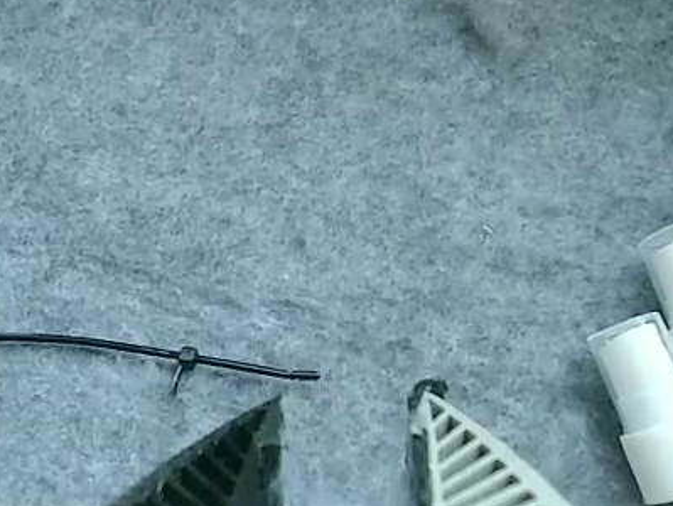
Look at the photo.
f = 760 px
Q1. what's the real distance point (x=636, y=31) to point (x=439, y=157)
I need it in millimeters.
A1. About 74 millimetres.

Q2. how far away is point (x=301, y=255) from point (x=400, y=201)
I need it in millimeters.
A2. About 32 millimetres.

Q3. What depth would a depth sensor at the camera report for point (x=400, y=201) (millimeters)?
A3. Its depth is about 216 millimetres.

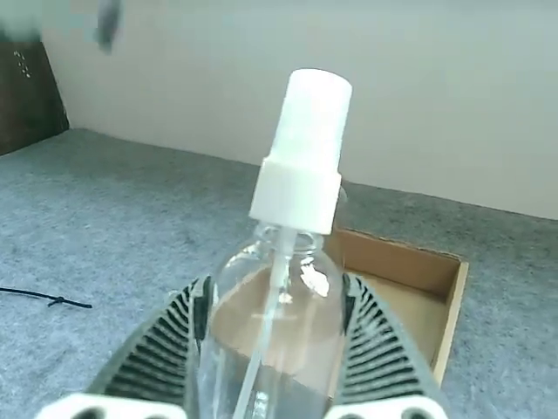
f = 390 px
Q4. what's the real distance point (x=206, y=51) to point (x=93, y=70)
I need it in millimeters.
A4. About 230 millimetres.

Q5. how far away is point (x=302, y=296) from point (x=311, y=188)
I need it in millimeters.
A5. About 32 millimetres.

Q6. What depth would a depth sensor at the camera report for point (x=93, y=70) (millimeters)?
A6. Its depth is about 628 millimetres.

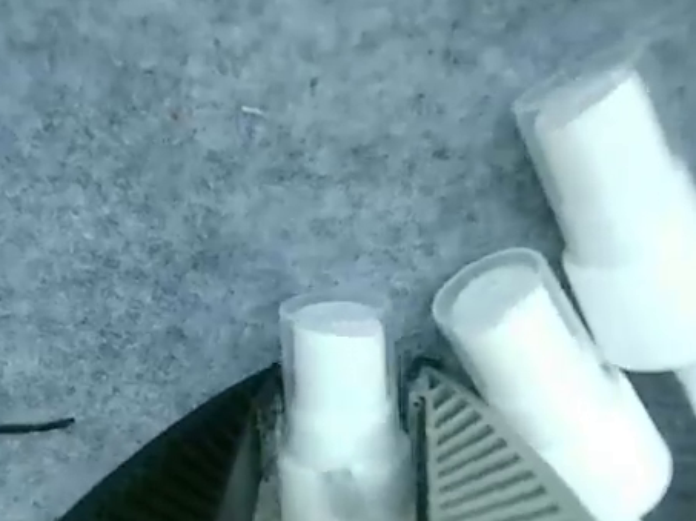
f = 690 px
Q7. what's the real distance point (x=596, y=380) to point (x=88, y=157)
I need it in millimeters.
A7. About 83 millimetres.

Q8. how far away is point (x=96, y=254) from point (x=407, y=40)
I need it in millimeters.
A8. About 60 millimetres.

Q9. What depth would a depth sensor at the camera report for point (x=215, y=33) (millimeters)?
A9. Its depth is about 102 millimetres.

